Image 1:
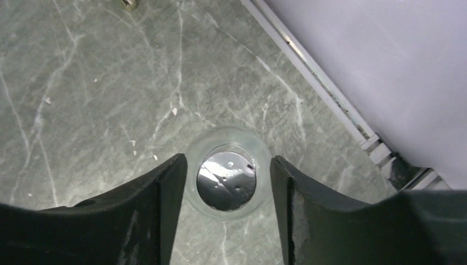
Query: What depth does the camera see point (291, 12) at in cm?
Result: 39.8 cm, roughly.
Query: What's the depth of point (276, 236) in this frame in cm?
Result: Depth: 35.1 cm.
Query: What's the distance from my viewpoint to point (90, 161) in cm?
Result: The camera is 35.4 cm from point (90, 161).
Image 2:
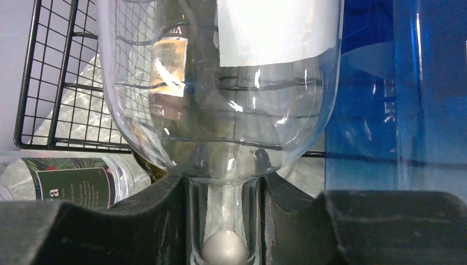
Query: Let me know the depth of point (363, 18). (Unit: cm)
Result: Roughly 23.5 cm from the viewpoint.
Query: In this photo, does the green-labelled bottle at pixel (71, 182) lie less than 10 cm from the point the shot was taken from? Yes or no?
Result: No
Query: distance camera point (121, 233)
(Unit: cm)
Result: Close to 5.0 cm.
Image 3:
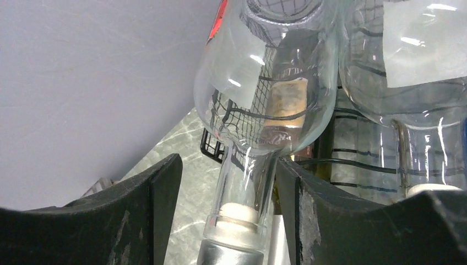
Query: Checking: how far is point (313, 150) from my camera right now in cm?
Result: 23.1 cm, roughly.
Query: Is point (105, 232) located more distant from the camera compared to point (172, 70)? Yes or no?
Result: No
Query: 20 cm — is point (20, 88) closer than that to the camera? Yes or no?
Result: No
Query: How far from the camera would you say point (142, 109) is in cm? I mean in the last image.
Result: Depth: 37.3 cm.
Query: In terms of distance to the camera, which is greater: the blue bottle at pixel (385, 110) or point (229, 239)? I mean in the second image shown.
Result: The blue bottle at pixel (385, 110), by depth.
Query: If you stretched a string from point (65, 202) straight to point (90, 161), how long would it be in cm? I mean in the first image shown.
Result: It comes to 6.8 cm.
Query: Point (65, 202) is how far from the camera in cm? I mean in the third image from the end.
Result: Its depth is about 34.6 cm.
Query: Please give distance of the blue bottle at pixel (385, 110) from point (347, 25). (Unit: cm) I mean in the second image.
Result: Estimated: 9.3 cm.
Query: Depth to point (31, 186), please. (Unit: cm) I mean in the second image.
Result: Looks like 19.0 cm.
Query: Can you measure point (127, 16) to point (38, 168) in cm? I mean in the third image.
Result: My estimate is 24.8 cm.
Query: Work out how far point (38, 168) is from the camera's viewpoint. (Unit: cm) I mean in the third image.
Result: Estimated at 33.6 cm.
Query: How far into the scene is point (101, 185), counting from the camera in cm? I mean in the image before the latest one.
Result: 24.7 cm from the camera.
